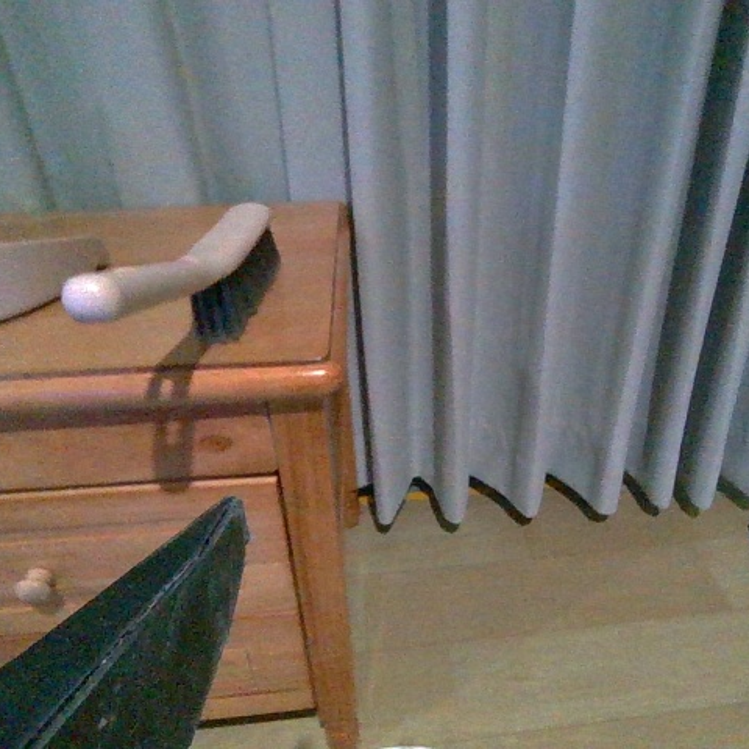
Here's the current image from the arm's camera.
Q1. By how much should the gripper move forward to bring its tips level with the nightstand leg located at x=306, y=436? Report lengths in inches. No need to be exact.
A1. 11 in

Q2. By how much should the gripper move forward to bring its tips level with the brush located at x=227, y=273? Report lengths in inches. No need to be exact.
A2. 13 in

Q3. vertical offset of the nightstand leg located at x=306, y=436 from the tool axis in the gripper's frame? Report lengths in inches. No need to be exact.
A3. down: 7 in

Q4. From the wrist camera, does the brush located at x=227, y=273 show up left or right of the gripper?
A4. left

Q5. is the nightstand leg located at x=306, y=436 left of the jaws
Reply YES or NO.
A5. YES

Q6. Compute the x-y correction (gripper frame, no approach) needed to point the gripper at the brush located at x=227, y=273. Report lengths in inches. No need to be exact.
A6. left: 6 in and down: 3 in

